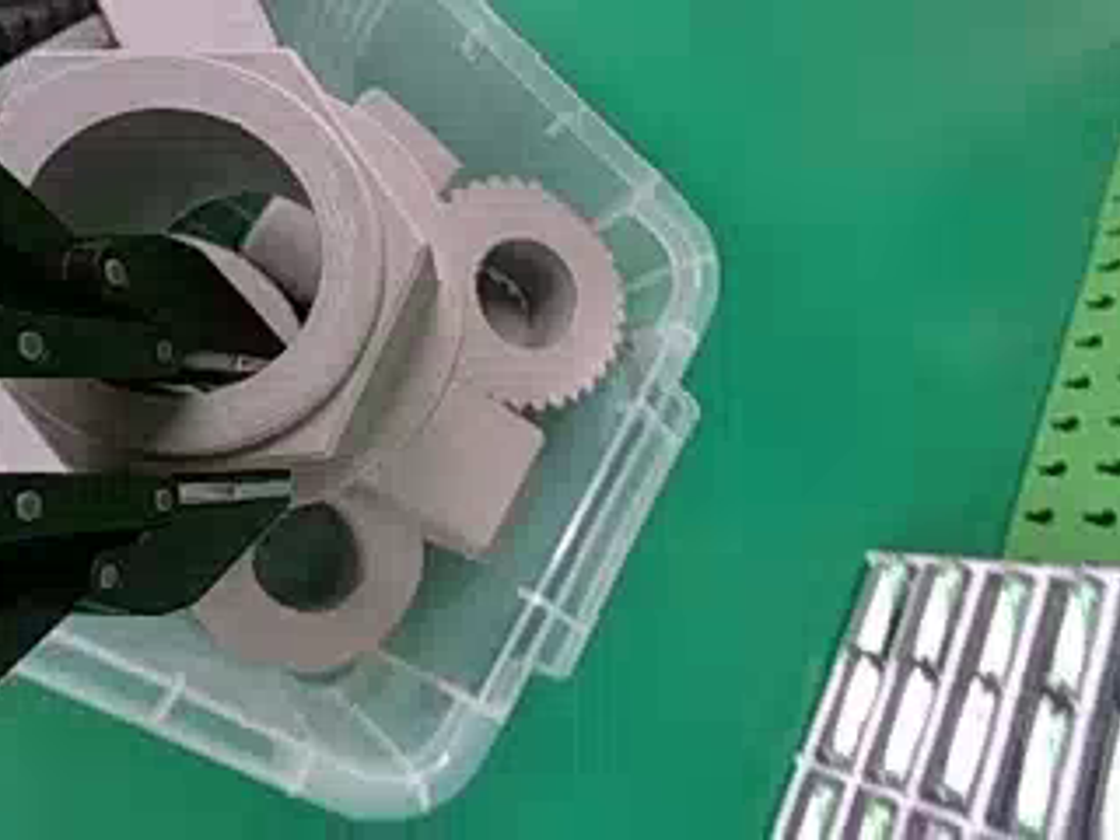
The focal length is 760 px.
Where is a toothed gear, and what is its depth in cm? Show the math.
Pixel: (544, 323)
Edge pixels: (529, 184), (547, 407)
Span in pixels = √((547 - 529)² + (407 - 184)²) = 224 px
True span ≈ 10.1 cm
Depth = focal length · true span / span in pixels = 760 · 10.1 / 224 = 34.3 cm
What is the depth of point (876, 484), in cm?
60.4
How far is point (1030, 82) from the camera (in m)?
0.774
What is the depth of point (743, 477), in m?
0.536
